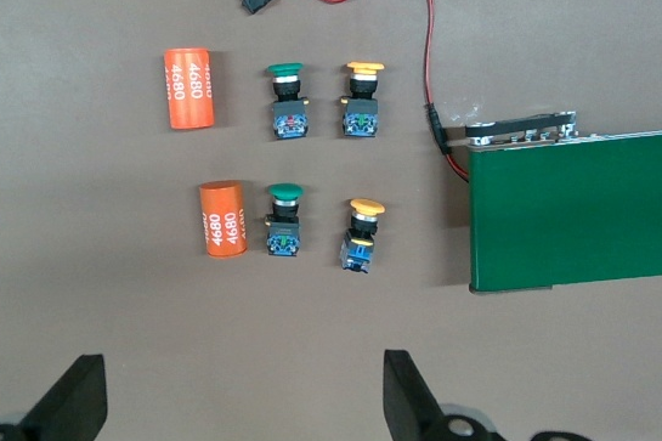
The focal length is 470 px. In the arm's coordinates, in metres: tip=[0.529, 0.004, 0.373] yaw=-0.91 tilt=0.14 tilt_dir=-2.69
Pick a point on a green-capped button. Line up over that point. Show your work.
Green-capped button: pixel (286, 192)
Spot straight below the gripper: (277, 165)
Error right in the image: about 0.010 m
Error up in the image: about -0.025 m
Image right, in the arm's axes = (cos(yaw), sin(yaw)) = (cos(-0.91), sin(-0.91)) = (0.614, -0.790)
Image up, in the arm's axes = (-sin(yaw), cos(yaw)) = (0.790, 0.614)
Move = error right * image right + error up * image up = 0.010 * (0.614, -0.790) + (-0.025) * (0.790, 0.614) = (-0.014, -0.023) m
New position = tip + move = (0.529, 0.004) + (-0.014, -0.023) = (0.515, -0.019) m
Length of the move = sqrt((-0.014)^2 + (-0.023)^2) = 0.027 m
Lined up to begin with (within 0.02 m)? 0.027 >= 0.02, so no
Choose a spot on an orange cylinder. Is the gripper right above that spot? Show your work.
Orange cylinder: pixel (188, 71)
Spot straight below the gripper: (277, 165)
Error right in the image: about -0.086 m
Error up in the image: about 0.106 m
Image right, in the arm's axes = (cos(yaw), sin(yaw)) = (cos(-0.91), sin(-0.91)) = (0.614, -0.790)
Image up, in the arm's axes = (-sin(yaw), cos(yaw)) = (0.790, 0.614)
Move = error right * image right + error up * image up = -0.086 * (0.614, -0.790) + 0.106 * (0.790, 0.614) = (0.031, 0.133) m
New position = tip + move = (0.529, 0.004) + (0.031, 0.133) = (0.560, 0.137) m
Length of the move = sqrt(0.031^2 + 0.133^2) = 0.137 m
Lined up (within 0.02 m)? 0.137 >= 0.02, so no
